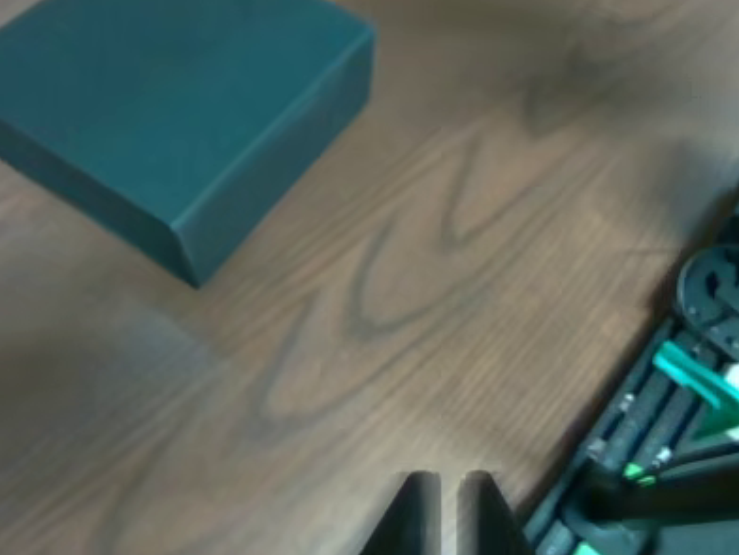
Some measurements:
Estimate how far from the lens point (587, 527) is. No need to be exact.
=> around 36 cm
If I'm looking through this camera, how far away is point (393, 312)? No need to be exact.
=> around 44 cm
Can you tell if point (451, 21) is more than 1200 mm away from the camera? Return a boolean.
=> false
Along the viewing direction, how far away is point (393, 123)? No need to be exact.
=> around 51 cm
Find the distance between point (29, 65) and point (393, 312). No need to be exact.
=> around 27 cm
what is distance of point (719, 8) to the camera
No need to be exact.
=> around 61 cm
